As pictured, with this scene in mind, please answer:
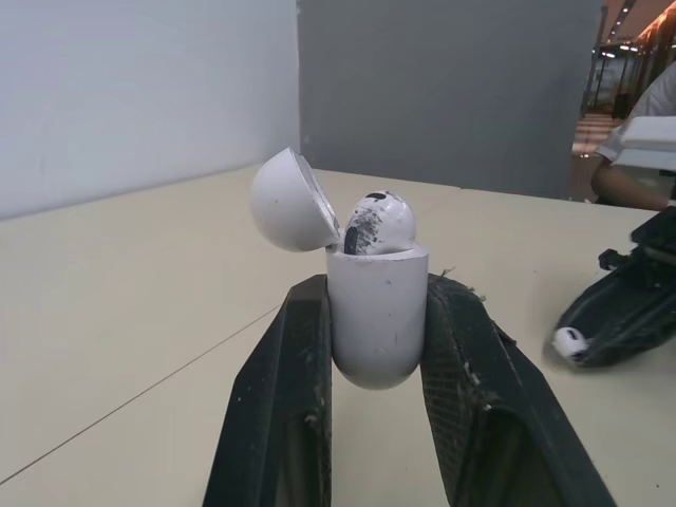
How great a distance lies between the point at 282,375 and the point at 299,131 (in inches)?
34.49

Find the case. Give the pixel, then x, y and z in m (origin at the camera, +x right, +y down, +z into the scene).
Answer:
[378,317], at (0.008, 0.011, 0.075)

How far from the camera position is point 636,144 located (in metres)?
0.204

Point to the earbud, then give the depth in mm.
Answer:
(570, 342), 229 mm

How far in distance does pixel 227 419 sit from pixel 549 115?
934 mm

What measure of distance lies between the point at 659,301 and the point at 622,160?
7.5 cm

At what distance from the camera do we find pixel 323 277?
88mm

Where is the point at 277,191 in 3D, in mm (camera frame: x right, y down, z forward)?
(-11, -11, 77)

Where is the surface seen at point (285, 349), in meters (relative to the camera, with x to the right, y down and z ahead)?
(-0.008, 0.015, 0.066)

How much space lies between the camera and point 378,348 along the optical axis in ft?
0.251

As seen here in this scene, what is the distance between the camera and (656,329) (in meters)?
0.213

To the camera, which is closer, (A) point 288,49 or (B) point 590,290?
(B) point 590,290

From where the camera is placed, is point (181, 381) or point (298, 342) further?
point (181, 381)

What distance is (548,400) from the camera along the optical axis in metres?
0.061

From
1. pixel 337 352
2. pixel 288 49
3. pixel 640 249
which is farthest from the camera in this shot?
pixel 288 49

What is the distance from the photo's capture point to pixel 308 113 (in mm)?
866

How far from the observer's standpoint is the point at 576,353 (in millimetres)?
227

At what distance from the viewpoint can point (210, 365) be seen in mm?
251

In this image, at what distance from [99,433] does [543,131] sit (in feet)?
2.926
